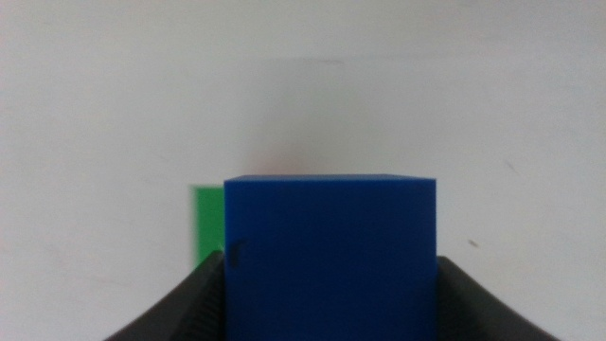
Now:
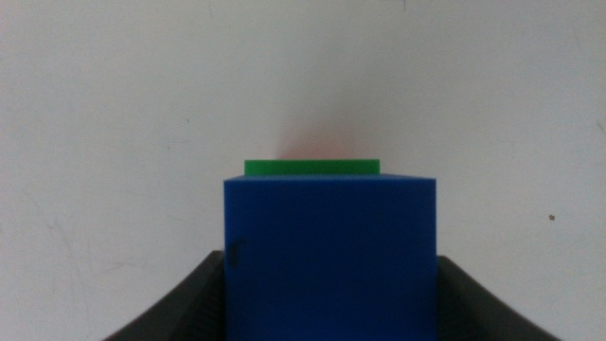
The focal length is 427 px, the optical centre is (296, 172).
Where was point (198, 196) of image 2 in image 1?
[173, 223]
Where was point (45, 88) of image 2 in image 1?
[50, 132]
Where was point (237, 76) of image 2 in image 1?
[210, 122]
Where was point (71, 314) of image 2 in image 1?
[60, 324]
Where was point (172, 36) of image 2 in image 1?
[157, 90]
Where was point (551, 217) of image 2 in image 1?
[474, 242]
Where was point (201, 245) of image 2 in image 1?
[174, 265]
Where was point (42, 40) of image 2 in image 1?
[49, 92]
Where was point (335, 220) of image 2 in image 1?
moved
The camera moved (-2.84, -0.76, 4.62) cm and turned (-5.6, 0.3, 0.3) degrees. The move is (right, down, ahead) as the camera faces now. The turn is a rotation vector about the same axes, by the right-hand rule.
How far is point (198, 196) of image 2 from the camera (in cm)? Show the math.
Same point in image 1: (173, 223)
Lens distortion: small
Without the rotation = (173, 223) rotated by (5.6, -0.3, -0.3) degrees = (172, 182)
Disparity in x = 172 - 198 = -26 px
Pixels from centre = 172 - 296 = -124 px
Depth = (focal length × move right - pixels from centre × move ahead) / disparity = (427 × (-2.84) - (-124) × 4.62) / (-26) = (-1212.68 - (-572.88)) / (-26) = -639.8 / (-26) = 24.6 cm
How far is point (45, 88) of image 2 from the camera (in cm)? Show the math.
Same point in image 1: (50, 132)
Lens distortion: small
Without the rotation = (50, 132) rotated by (5.6, -0.3, -0.3) degrees = (43, 91)
Disparity in y = 91 - 88 = 3 px, too small to triangulate
Depth ≈ 25.3 cm
